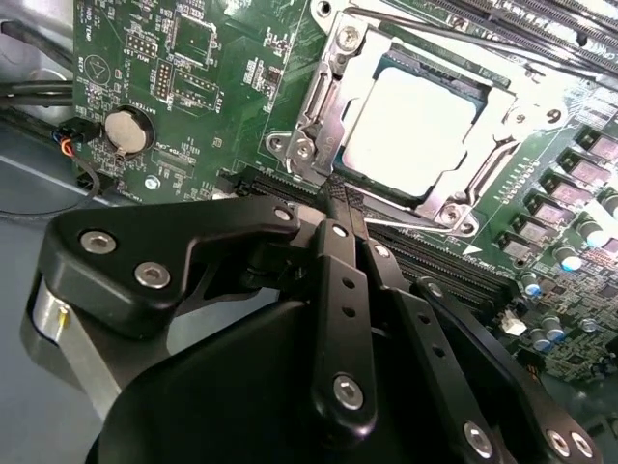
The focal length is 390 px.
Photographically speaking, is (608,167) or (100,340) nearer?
(100,340)

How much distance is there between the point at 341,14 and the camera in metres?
0.13

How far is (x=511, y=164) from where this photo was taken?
15.5cm

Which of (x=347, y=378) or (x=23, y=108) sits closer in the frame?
(x=347, y=378)

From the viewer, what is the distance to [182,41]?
15.3 centimetres

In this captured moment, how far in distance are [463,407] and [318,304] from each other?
0.109ft

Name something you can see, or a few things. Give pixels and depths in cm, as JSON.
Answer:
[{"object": "cpu", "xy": [410, 130], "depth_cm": 14.7}, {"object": "round silver coin battery", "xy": [128, 130], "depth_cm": 17.2}, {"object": "green motherboard", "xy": [223, 58], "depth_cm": 15.4}]

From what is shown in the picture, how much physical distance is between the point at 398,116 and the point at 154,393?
12.5 cm

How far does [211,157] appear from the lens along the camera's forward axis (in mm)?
178

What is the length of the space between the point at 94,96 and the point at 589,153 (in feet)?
0.68

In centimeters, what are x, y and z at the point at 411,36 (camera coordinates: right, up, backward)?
(3.7, 6.9, -13.5)

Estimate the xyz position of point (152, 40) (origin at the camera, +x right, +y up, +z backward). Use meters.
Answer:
(-0.063, 0.078, -0.155)

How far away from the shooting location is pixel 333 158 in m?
0.16

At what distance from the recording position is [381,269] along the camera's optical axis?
113 millimetres

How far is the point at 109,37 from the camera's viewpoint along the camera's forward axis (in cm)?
15.8

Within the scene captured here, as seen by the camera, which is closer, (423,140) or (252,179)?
(423,140)

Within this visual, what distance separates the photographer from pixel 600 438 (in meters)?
0.17

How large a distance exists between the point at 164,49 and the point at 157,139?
4.1 cm
